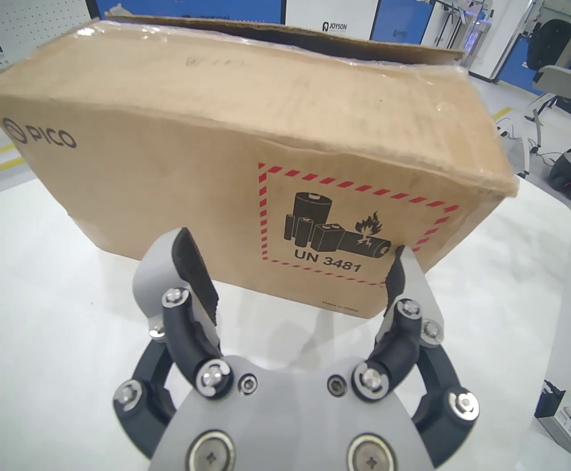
Query: Nearer to camera: the spot at (369, 10), or the spot at (476, 80)?
Result: spot at (369, 10)
Query: What's farther from the viewpoint: the spot at (523, 235) or the spot at (313, 2)?
Result: spot at (313, 2)
Query: Determine the distance from the spot at (313, 2) to the spot at (476, 80). In cm, please. Digits only.
Result: 468
Query: I'd like the distance from the camera to the spot at (490, 272). In cm, please. Digits only.
Result: 31
Query: What distance is the spot at (464, 39) from the camera at (cm)? Digits only.
Result: 373
